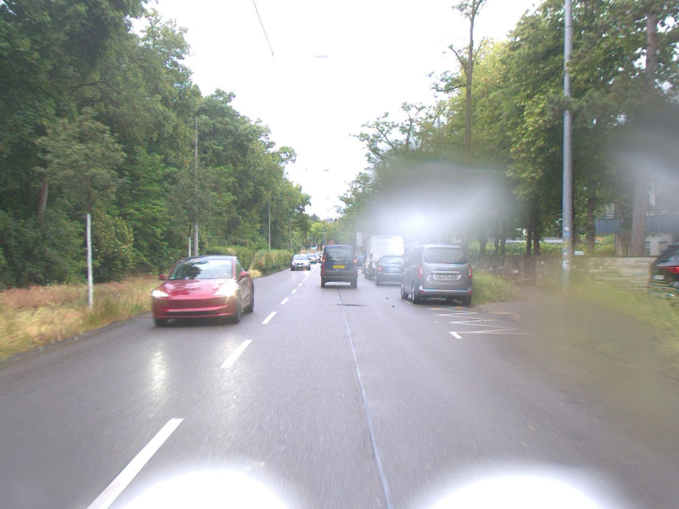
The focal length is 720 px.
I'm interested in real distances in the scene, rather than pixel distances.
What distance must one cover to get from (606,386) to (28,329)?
9197 millimetres

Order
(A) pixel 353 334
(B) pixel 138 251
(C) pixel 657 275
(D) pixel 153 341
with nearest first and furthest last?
(D) pixel 153 341 → (A) pixel 353 334 → (C) pixel 657 275 → (B) pixel 138 251

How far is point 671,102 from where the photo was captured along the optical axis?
23.8 m

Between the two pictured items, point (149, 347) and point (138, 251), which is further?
point (138, 251)

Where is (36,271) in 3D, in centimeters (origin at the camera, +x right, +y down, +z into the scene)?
(-1084, 58, 2609)

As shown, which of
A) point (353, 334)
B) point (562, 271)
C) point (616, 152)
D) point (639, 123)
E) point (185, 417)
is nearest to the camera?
point (185, 417)

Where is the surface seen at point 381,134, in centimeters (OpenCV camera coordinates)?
(321, -885, 5586)

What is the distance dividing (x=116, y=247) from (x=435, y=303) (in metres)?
19.4

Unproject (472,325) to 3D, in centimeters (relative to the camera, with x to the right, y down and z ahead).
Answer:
(286, 146, 1557)

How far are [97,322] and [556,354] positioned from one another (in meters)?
9.44

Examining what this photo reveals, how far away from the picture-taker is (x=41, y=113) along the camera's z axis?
2248 cm

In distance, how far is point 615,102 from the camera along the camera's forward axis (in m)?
19.6

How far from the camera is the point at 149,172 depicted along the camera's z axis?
43.6 metres

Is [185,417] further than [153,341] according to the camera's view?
No

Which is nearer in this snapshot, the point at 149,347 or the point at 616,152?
the point at 149,347

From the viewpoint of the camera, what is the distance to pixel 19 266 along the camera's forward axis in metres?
25.9

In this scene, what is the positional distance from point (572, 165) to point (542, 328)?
14519mm

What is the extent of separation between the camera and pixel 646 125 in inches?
793

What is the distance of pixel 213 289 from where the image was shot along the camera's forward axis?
51.9ft

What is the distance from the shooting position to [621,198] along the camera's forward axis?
25261 millimetres

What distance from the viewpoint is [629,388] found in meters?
8.44

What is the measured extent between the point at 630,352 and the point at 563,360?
1289 mm

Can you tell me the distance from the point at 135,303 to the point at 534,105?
16.1 metres
